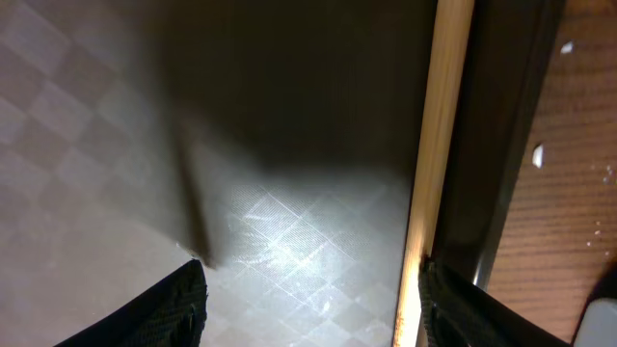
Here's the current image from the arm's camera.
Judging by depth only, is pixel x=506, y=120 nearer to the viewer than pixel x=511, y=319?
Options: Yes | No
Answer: No
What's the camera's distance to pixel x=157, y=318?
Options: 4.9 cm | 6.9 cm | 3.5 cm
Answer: 6.9 cm
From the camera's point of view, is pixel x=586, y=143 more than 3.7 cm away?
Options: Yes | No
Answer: Yes
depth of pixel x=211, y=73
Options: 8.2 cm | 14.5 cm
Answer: 8.2 cm
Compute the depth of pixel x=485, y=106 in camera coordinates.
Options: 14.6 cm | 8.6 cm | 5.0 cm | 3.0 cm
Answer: 8.6 cm
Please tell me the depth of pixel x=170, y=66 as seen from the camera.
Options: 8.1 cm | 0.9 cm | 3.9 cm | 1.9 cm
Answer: 8.1 cm
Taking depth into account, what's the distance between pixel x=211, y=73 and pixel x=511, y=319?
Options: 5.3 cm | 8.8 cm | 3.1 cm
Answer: 8.8 cm
